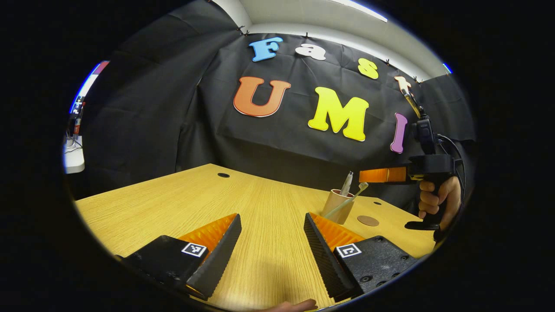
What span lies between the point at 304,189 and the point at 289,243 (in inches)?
17.89

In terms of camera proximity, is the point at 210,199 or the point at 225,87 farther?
the point at 225,87

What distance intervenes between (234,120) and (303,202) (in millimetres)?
563

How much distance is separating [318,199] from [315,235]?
1.568 ft

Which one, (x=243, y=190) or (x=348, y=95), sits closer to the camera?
(x=243, y=190)

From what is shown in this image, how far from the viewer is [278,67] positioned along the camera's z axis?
2.321 feet

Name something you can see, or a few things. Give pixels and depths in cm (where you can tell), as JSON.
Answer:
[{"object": "wooden table", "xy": [173, 203], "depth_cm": 23.1}, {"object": "pale toothbrush", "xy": [362, 187]}]

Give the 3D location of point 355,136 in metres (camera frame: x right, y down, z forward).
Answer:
(0.452, -0.143, 0.683)

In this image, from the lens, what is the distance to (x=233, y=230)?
0.365 ft

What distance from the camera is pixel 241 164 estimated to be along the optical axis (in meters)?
0.715

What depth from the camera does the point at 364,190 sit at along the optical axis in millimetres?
698

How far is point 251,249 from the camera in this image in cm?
18.0

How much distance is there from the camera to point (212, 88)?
2.094ft

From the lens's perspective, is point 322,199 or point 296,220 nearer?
point 296,220

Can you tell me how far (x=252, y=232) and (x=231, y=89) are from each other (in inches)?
31.38

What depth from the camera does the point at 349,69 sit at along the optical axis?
0.673 m

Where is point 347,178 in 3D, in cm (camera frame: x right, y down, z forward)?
(19.6, 6.1, 33.7)

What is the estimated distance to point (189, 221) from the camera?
0.653ft
